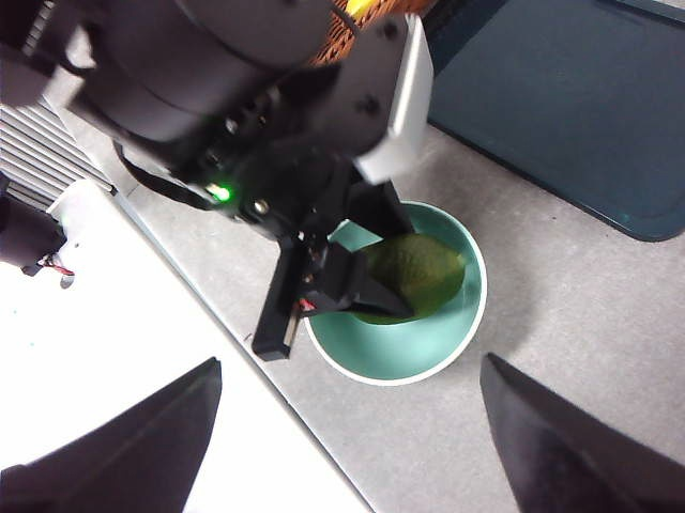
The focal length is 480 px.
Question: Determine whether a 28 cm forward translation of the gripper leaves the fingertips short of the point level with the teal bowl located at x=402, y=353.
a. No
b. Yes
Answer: a

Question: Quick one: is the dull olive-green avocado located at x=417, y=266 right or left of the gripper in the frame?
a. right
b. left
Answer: a

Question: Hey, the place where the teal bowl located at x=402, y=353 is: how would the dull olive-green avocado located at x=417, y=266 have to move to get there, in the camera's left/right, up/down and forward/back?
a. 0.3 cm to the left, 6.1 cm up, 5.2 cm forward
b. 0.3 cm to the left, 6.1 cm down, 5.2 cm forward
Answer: b

